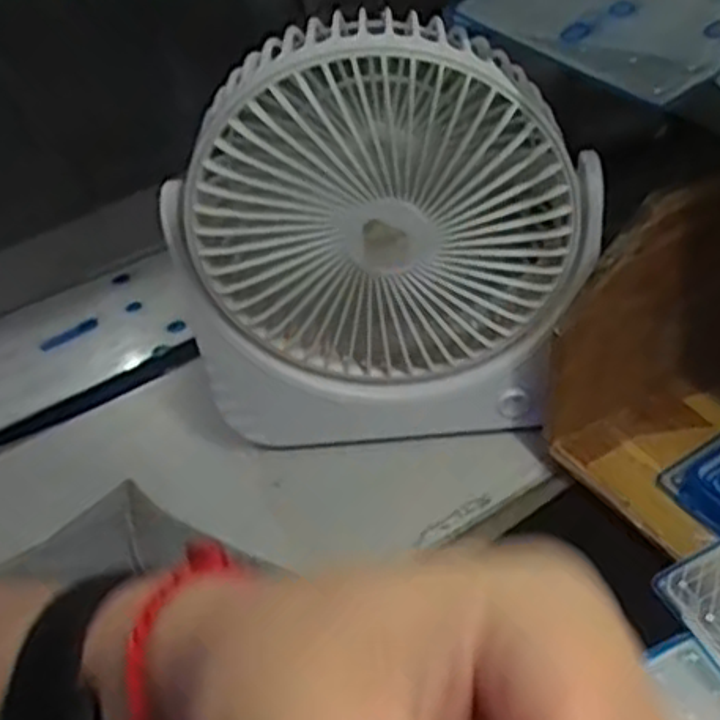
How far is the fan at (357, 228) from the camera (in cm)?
40.6
